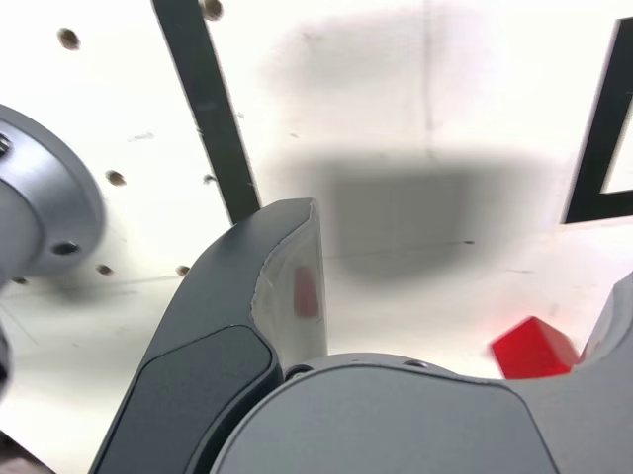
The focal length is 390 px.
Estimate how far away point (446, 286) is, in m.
0.25
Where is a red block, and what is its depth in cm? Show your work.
Pixel: (533, 348)
Opposite edges: (503, 373), (565, 334)
Span in pixels = sqrt((565 - 503)**2 + (373 - 334)**2) = 73 px
True span ~ 5.3 cm
Depth = focal length * true span / span in pixels = 390 * 5.3 / 73 = 28.3 cm
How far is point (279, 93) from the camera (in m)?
0.18
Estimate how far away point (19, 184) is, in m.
0.18
